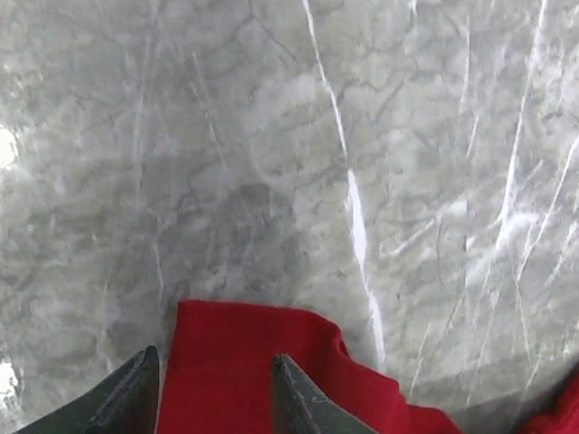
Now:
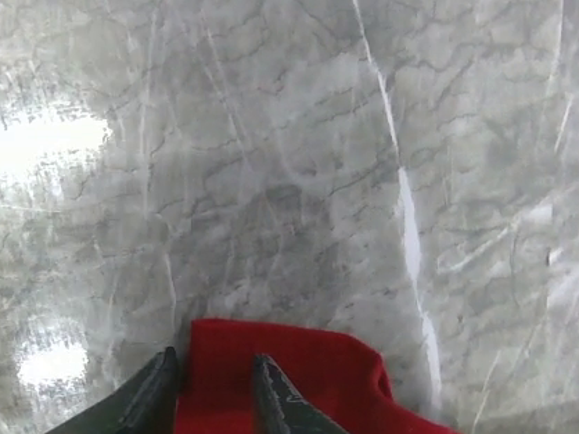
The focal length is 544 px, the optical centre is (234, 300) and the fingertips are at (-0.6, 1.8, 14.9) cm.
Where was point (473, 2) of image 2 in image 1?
[402, 36]
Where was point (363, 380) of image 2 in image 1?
[323, 350]
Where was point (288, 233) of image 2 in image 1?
[259, 224]
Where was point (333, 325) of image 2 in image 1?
[296, 303]
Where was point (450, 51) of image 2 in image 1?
[386, 75]
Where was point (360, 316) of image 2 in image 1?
[319, 296]
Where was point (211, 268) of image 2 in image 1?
[193, 255]
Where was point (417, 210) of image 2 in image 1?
[363, 204]
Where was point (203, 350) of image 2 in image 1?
[187, 328]
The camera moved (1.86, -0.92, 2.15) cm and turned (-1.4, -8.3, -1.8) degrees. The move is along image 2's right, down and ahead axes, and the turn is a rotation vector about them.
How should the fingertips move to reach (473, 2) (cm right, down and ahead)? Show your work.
Same point in image 1: (402, 36)
Lens distortion: small
Without the rotation = (402, 36) rotated by (1.4, 8.3, 1.8) degrees = (505, 10)
Disparity in x = 505 - 473 = 32 px
Pixels from centre = 505 - 234 = 271 px
Depth = (focal length * move right - pixels from centre * move ahead) / disparity = (544 * 1.86 - 271 * 2.15) / 32 = (1011.84 - 582.65) / 32 = 429.19 / 32 = 13.4 cm
Right of the camera = (x - centre x) * depth / focal length = (473 - 234) * 13.4 / 544 = 5.9 cm
Down from the camera = (y - centre y) * depth / focal length = (2 - 300) * 13.4 / 544 = -7.3 cm
Offset = (right, down, depth) - fingertips = (5.9, -7.3, 13.4) - (-0.6, 1.8, 14.9) = (6.5, -9.1, -1.5) cm
If I closed now, would that point be between the fingertips? no
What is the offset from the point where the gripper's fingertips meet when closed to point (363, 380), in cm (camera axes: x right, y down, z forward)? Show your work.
Same point in image 1: (323, 350)
Lens distortion: small
Without the rotation = (323, 350) rotated by (1.4, 8.3, 1.8) degrees = (405, 342)
Disparity in x = 405 - 363 = 42 px
Pixels from centre = 405 - 234 = 171 px
Depth = (focal length * move right - pixels from centre * move ahead) / disparity = (544 * 1.86 - 171 * 2.15) / 42 = (1011.84 - 367.65) / 42 = 644.19 / 42 = 15.3 cm
Right of the camera = (x - centre x) * depth / focal length = (363 - 234) * 15.3 / 544 = 3.6 cm
Down from the camera = (y - centre y) * depth / focal length = (380 - 300) * 15.3 / 544 = 2.2 cm
Offset = (right, down, depth) - fingertips = (3.6, 2.2, 15.3) - (-0.6, 1.8, 14.9) = (4.2, 0.4, 0.4) cm
If I closed now, would that point be between the fingertips? maybe
